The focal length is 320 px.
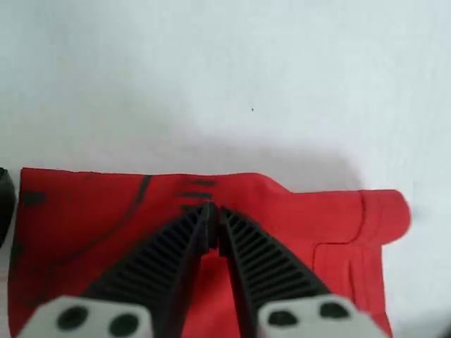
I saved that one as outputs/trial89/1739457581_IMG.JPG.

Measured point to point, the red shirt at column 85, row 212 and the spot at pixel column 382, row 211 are 13.3cm apart.
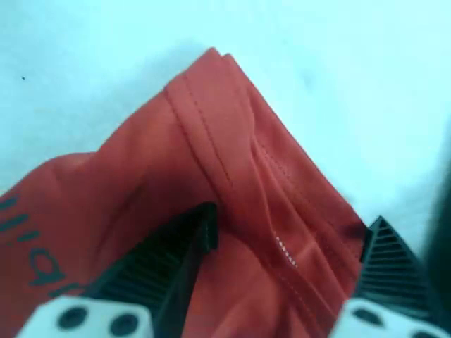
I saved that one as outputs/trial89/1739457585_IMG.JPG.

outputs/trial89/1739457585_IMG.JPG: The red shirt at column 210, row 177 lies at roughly 11.5cm from the camera.
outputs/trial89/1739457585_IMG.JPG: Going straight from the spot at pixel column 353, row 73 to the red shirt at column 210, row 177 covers 5.9cm.
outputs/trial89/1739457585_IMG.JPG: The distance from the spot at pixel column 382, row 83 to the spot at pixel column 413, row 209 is 5.1cm.
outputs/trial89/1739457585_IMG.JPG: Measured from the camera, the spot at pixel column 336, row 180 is 11.9cm away.
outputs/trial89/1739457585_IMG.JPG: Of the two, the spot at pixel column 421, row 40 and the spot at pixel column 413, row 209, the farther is the spot at pixel column 413, row 209.
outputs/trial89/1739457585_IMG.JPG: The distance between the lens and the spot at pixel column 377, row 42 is 9.9cm.
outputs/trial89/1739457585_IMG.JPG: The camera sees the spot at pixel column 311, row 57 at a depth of 10.2cm.
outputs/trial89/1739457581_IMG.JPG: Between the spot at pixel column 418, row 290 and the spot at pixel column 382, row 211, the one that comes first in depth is the spot at pixel column 382, row 211.
